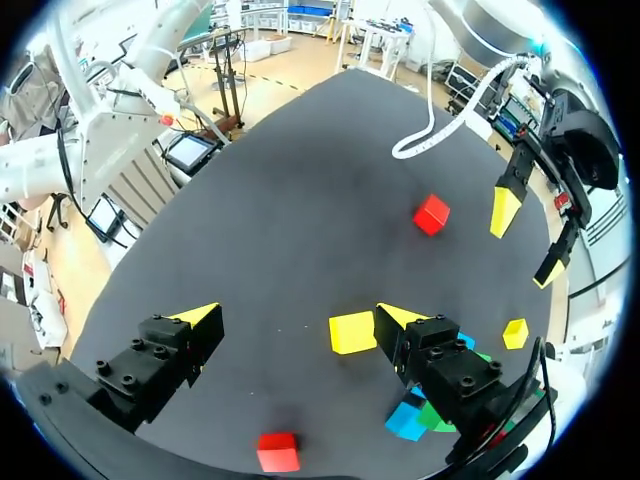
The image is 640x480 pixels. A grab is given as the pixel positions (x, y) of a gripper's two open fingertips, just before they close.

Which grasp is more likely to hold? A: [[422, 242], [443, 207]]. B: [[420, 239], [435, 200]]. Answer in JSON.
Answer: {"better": "A", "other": "blocked"}

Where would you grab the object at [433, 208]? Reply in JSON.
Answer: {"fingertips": [[399, 202], [451, 235]]}

